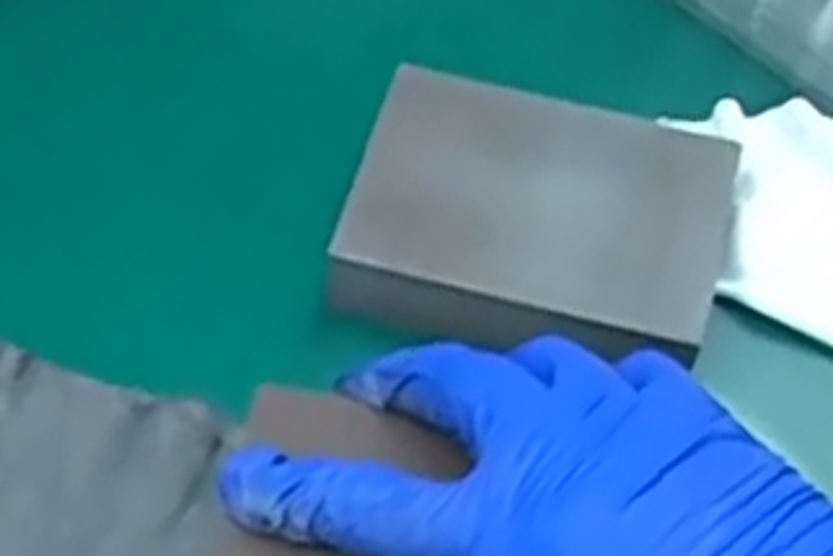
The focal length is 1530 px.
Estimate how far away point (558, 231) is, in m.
0.399
